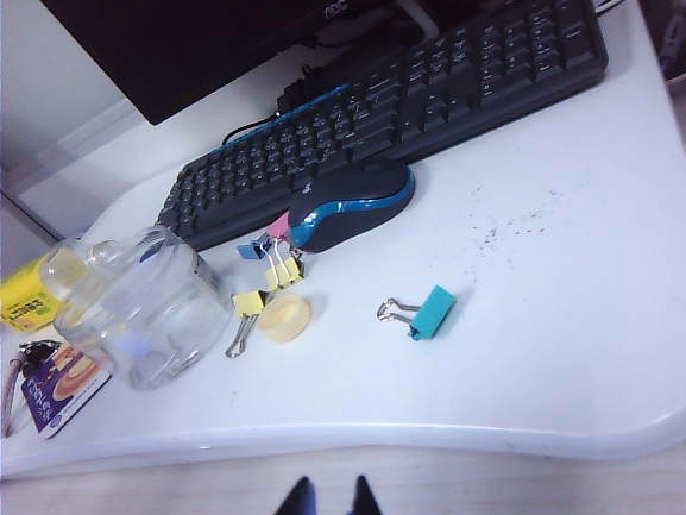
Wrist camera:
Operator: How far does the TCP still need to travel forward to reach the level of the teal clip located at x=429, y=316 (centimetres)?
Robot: 15.0 cm
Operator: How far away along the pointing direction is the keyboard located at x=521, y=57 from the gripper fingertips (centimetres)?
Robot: 33.3 cm
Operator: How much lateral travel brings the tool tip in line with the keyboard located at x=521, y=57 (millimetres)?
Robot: 94 mm to the right
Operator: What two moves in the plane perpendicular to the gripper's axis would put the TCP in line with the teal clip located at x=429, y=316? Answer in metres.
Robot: 0.026 m to the right, then 0.073 m down
